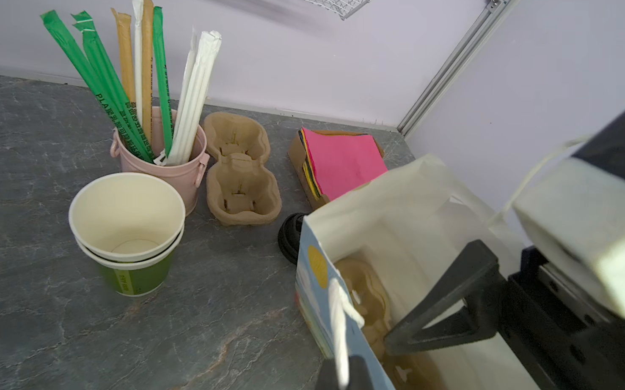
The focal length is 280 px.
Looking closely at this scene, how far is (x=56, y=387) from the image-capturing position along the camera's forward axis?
287 millimetres

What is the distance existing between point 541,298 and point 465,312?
45 mm

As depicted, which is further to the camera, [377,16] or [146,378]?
[377,16]

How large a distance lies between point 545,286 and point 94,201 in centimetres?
36.6

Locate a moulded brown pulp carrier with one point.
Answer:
(370, 296)

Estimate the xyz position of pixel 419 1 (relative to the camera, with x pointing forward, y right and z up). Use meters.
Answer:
(0.616, 0.233, 0.385)

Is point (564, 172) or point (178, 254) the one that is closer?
point (564, 172)

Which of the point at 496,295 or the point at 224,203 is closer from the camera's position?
the point at 496,295

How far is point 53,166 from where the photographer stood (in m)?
0.413

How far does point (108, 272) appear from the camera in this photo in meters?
0.293

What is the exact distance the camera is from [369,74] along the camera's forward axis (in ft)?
2.363

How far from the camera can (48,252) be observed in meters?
0.352

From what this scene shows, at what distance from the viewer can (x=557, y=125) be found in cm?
56.9

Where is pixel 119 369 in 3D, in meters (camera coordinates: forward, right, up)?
(0.311, -0.203, -0.174)

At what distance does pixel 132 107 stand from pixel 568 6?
2.631ft

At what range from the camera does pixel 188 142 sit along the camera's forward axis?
39.1 cm

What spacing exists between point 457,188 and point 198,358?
0.334 meters

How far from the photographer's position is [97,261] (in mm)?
274
